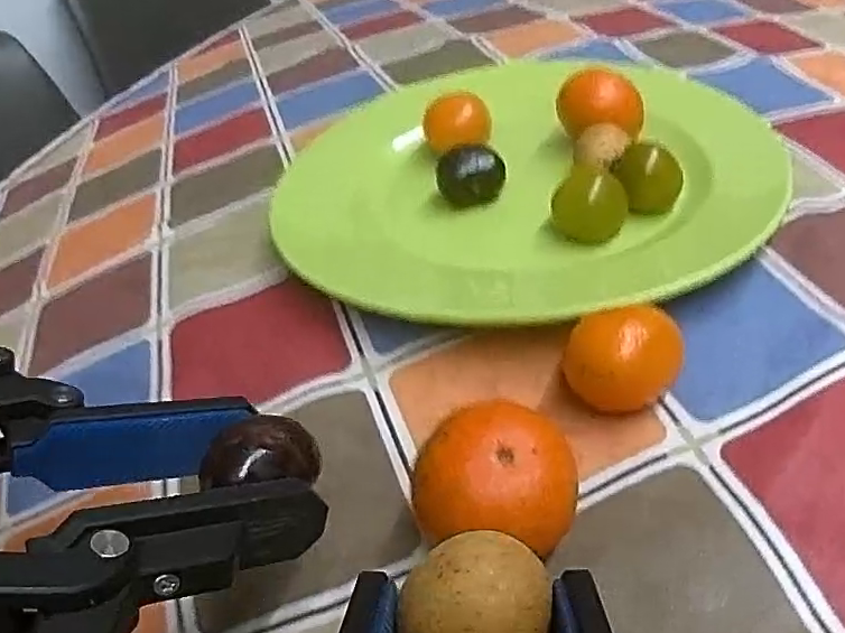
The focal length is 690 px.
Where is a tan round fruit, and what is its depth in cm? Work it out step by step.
Pixel: (475, 611)
Endpoints: (399, 611), (551, 611)
Apparent size = 551 - 399 = 152 px
True size ≈ 2.5 cm
Depth = focal length · true size / apparent size = 690 · 2.5 / 152 = 11.3 cm
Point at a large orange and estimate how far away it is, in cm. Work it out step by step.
Pixel: (494, 476)
Endpoints: (413, 466), (578, 485)
Apparent size = √((578 - 413)² + (485 - 466)²) = 166 px
True size ≈ 3.9 cm
Depth = focal length · true size / apparent size = 690 · 3.9 / 166 = 16.2 cm
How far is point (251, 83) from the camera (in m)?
0.470
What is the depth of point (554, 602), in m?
0.110
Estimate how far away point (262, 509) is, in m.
0.127
